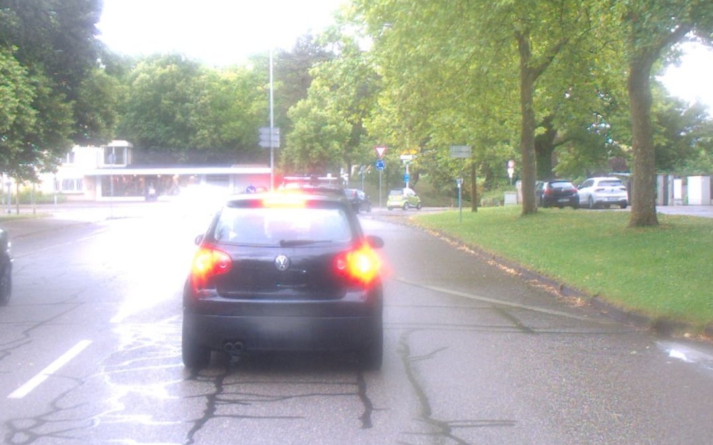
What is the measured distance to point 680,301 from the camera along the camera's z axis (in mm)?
13341

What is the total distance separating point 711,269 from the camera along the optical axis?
16.3 meters

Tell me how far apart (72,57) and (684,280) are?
40.0 ft

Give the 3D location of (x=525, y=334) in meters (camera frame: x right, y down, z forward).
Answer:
(1.84, 1.17, 11.81)

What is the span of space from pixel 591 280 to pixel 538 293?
0.82 m

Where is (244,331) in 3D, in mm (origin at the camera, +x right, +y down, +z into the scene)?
(-891, 824, 8462)

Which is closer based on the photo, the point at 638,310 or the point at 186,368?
the point at 186,368

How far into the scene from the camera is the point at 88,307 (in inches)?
539

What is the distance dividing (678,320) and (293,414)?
588cm

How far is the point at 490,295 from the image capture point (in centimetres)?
1620

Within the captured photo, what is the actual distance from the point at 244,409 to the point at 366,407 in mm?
864

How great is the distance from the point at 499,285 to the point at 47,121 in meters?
33.4

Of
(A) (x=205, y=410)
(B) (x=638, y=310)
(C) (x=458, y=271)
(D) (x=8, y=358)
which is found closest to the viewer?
(A) (x=205, y=410)

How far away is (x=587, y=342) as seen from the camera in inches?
448

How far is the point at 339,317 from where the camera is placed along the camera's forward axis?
858 centimetres

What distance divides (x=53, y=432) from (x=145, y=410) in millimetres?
831

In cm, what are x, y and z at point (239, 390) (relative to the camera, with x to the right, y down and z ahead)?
(-91, 125, 831)

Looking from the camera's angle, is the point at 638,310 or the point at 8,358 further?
the point at 638,310

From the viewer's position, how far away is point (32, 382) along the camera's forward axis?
8.27 m

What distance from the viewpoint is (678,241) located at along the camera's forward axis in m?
22.3

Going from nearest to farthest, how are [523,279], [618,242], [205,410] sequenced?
[205,410]
[523,279]
[618,242]

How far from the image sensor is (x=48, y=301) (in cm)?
1461
